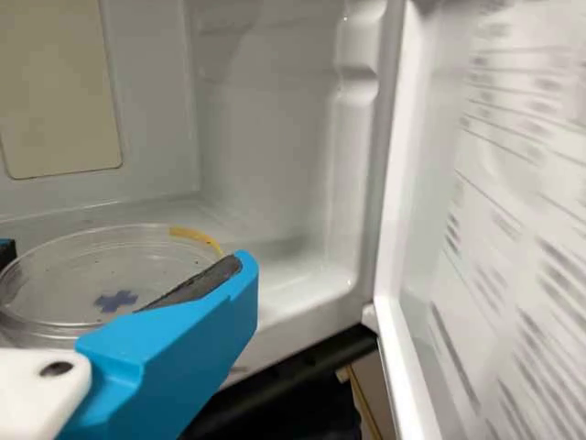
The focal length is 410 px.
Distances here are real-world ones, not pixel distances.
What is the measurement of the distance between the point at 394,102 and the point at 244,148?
170 millimetres

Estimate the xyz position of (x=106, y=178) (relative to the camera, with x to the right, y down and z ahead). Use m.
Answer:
(-0.196, -0.043, 0.438)

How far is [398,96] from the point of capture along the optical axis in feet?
0.850

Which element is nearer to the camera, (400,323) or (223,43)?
(400,323)

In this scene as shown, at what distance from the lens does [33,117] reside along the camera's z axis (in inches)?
15.25

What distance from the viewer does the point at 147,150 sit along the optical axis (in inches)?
17.64

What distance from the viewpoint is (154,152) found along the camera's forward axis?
452mm

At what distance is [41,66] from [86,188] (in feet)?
0.398

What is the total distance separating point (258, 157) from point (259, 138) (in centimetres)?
1.7

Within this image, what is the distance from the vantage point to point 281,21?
1.051 feet

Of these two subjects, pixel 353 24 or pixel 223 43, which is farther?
pixel 223 43

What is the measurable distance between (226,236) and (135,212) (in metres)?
0.114

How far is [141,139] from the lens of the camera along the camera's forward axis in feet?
1.447

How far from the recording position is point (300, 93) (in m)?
0.320

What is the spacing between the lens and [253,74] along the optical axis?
362 millimetres

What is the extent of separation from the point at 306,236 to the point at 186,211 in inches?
6.26

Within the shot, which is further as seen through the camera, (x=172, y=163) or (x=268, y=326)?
(x=172, y=163)

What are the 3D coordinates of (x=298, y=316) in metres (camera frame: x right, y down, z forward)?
(0.004, 0.065, 0.276)

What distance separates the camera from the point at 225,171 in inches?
16.82

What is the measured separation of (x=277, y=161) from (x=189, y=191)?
0.164 m

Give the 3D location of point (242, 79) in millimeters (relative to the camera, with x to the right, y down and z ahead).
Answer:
(-46, -127, 376)
